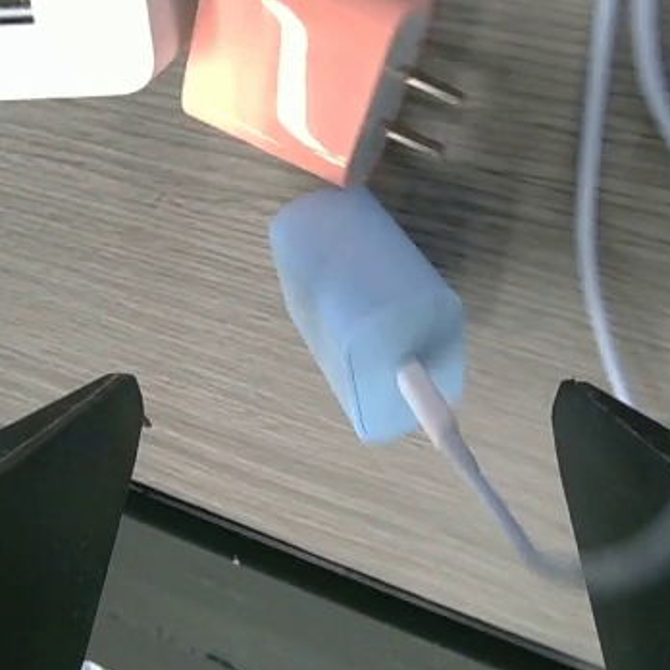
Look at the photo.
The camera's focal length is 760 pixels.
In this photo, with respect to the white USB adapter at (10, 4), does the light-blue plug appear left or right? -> right
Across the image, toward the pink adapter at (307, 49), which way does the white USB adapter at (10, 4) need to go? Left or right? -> right
